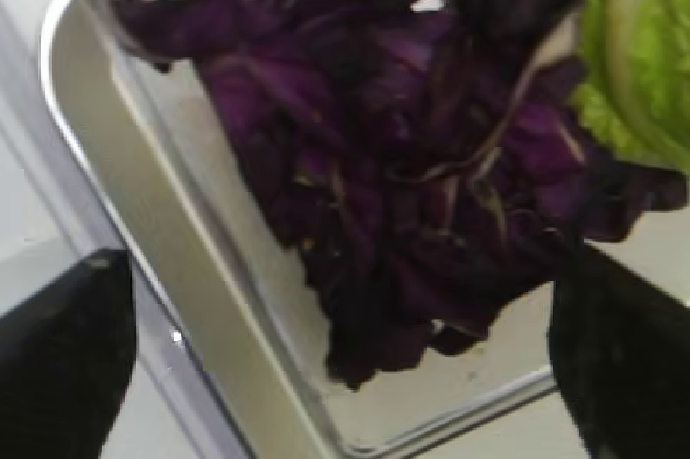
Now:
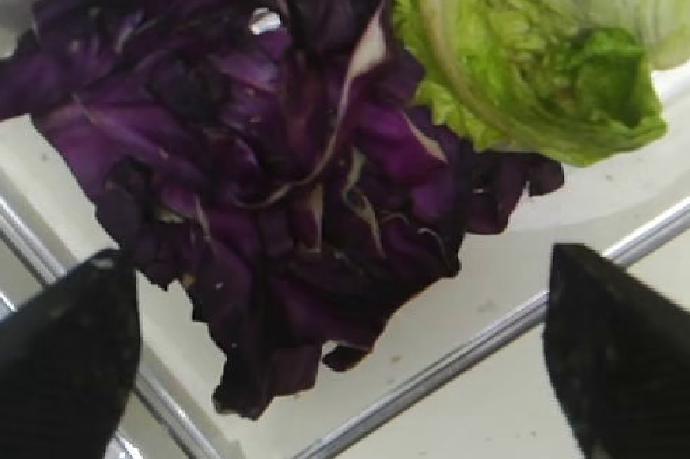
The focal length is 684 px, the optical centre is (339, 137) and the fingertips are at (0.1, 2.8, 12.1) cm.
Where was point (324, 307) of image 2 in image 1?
[436, 290]
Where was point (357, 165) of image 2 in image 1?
[492, 156]
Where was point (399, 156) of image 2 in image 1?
[539, 152]
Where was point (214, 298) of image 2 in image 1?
[329, 266]
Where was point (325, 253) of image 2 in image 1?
[448, 238]
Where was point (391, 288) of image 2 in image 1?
[502, 282]
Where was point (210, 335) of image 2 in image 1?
[319, 302]
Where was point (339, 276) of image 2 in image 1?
[455, 262]
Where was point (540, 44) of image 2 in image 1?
out of view
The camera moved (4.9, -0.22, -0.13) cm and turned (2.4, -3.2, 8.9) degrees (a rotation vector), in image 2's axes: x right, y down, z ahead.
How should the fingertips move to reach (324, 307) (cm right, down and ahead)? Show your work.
In image 1: (436, 290)
Lens distortion: small
Without the rotation = (436, 290) rotated by (-2.4, 3.2, -8.9) degrees = (502, 302)
Shift in x = 502 − 324 = 178 px
Pixels from centre = 502 − 339 = 163 px
Depth = (focal length × move right − pixels from centre × move ahead) ÷ shift = (684 × 4.9 − 163 × (-0.13)) ÷ 178 = (3351.6 − (-21.19)) ÷ 178 = 3372.79 ÷ 178 = 18.9 cm
Right of the camera = (x − centre x) × depth ÷ focal length = (324 − 339) × 18.9 ÷ 684 = -0.4 cm
Down from the camera = (y − centre y) × depth ÷ focal length = (307 − 137) × 18.9 ÷ 684 = 4.7 cm
Offset = (right, down, depth) − fingertips = (-0.4, 4.7, 18.9) − (0.1, 2.8, 12.1) = (-0.5, 1.9, 6.8) cm
Between the fingers? no
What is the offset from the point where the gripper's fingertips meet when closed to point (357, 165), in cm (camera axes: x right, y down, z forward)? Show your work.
In image 1: (492, 156)
Lens distortion: small
Without the rotation = (492, 156) rotated by (-2.4, 3.2, -8.9) degrees = (536, 158)
Shift in x = 536 − 357 = 179 px
Pixels from centre = 536 − 339 = 197 px
Depth = (focal length × move right − pixels from centre × move ahead) ÷ shift = (684 × 4.9 − 197 × (-0.13)) ÷ 179 = (3351.6 − (-25.61)) ÷ 179 = 3377.21 ÷ 179 = 18.9 cm
Right of the camera = (x − centre x) × depth ÷ focal length = (357 − 339) × 18.9 ÷ 684 = 0.5 cm
Down from the camera = (y − centre y) × depth ÷ focal length = (165 − 137) × 18.9 ÷ 684 = 0.8 cm
Offset = (right, down, depth) − fingertips = (0.5, 0.8, 18.9) − (0.1, 2.8, 12.1) = (0.4, -2.0, 6.8) cm
Between the fingers? no
